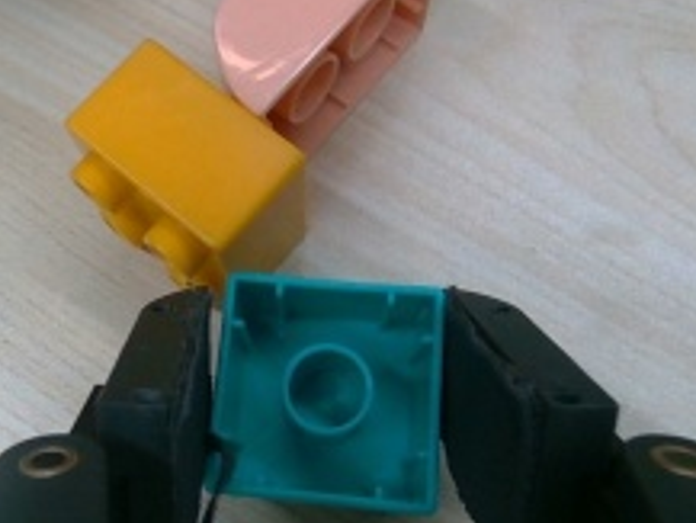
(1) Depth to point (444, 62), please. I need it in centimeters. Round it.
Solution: 14 centimeters.
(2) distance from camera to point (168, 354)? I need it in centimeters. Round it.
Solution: 8 centimeters.
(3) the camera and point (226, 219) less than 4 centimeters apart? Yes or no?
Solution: No.
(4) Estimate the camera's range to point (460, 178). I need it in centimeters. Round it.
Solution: 14 centimeters.
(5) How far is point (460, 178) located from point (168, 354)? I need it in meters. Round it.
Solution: 0.08 meters.
